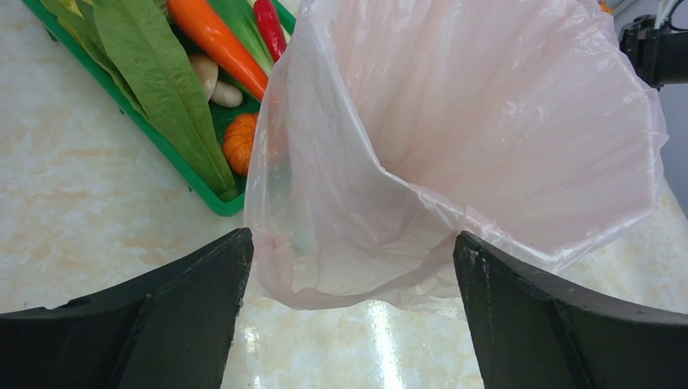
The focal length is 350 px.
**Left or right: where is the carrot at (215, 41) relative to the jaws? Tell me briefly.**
Left, I think.

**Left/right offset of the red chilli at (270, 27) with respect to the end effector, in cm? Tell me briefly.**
Roughly 9.5 cm to the left.

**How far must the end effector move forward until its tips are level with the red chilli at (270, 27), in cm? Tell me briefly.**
About 33.7 cm, forward only.

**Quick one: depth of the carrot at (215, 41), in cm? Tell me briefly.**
37.8 cm.

